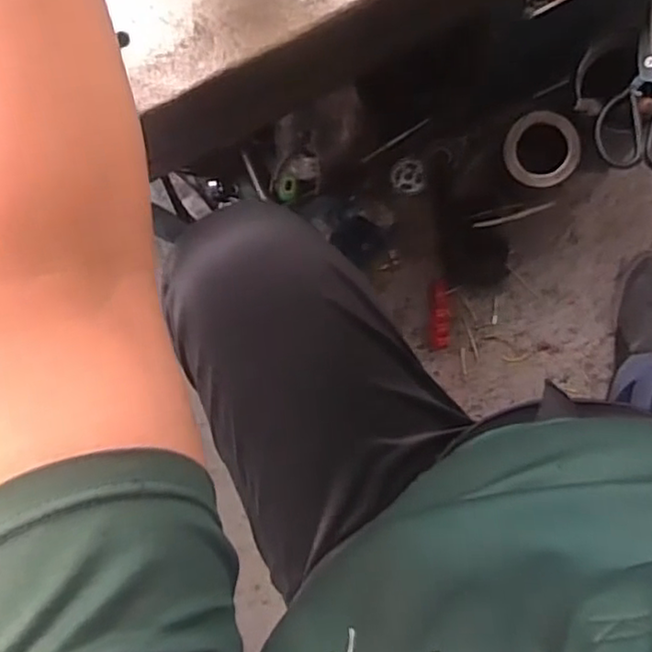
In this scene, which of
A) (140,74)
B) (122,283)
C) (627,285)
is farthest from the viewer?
(627,285)

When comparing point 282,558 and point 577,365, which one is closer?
point 282,558

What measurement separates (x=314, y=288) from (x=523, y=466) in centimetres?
20.0

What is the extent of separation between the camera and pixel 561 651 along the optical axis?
26.8 cm

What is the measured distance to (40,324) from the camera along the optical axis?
0.25 metres

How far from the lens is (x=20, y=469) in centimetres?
23.7

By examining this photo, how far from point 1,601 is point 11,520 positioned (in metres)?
0.03

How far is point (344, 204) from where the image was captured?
0.89 meters

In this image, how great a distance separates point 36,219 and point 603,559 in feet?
1.03

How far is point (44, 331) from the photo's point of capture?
9.79 inches

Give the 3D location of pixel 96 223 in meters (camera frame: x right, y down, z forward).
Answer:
(-0.092, -0.041, 0.267)

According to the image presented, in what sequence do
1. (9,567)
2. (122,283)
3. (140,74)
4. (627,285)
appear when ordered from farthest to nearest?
(627,285), (140,74), (122,283), (9,567)

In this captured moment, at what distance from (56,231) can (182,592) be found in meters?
0.14

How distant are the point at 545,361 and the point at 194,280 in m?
0.58

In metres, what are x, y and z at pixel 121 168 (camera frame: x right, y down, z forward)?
(-0.087, -0.067, 0.283)

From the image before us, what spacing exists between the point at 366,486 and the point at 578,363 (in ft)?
1.66

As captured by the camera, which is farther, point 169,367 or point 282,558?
point 282,558

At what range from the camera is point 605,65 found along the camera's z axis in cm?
76.5

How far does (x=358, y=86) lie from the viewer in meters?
0.84

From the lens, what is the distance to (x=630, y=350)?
2.746 ft

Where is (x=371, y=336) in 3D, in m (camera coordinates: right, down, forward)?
(0.037, 0.009, 0.537)

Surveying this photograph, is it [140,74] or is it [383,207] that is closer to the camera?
[140,74]

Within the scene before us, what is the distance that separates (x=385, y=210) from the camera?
92.2 centimetres
